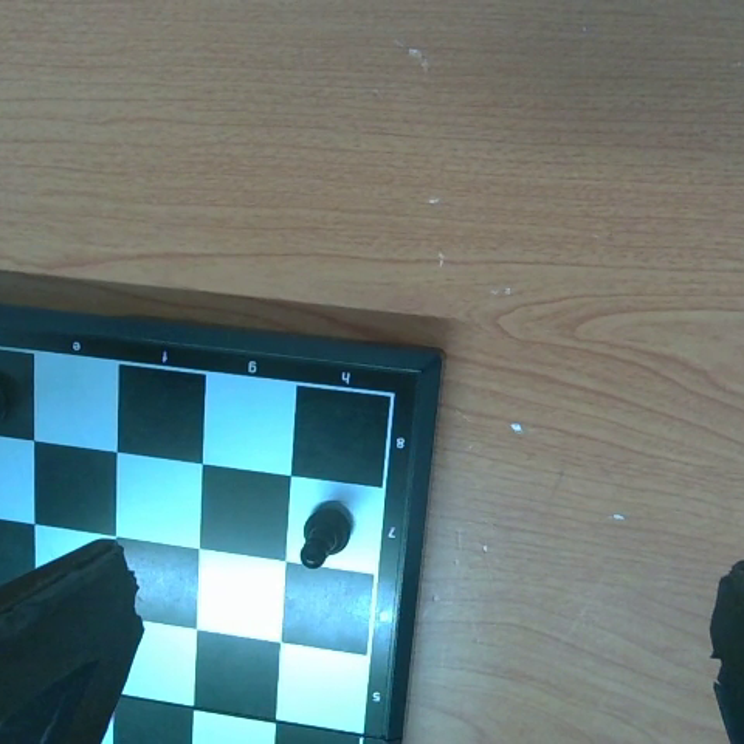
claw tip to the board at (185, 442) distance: 141 millimeters
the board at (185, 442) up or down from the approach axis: down
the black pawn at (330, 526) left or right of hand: left
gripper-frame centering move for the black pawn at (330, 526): left by 33 millimeters, down by 62 millimeters
